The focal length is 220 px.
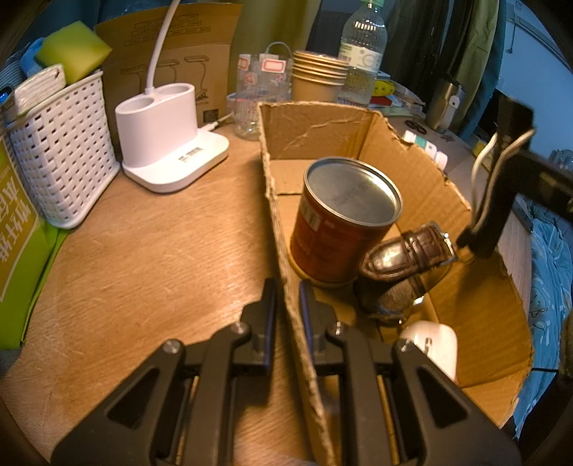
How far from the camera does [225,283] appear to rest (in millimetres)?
133

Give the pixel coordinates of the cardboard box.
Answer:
[476, 286]

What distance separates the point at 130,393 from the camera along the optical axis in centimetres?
4.1

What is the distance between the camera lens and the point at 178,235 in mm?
149

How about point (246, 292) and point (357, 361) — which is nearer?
point (357, 361)

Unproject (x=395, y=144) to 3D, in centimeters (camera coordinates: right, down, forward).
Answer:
(10.2, -7.9, 17.1)

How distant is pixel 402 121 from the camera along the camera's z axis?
40.8cm

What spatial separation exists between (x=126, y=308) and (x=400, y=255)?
15.7cm

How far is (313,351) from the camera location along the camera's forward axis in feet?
0.228

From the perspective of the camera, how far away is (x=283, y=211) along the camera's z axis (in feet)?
0.578

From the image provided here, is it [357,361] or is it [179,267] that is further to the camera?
[179,267]

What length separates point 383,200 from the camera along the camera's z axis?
0.354 feet

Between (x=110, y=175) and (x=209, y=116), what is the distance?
145 mm

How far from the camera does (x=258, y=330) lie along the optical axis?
0.079m

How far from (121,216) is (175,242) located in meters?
0.063

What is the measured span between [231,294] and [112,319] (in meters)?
0.083

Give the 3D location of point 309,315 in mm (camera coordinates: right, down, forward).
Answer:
(11, 34, 86)

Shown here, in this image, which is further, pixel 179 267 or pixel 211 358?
pixel 179 267
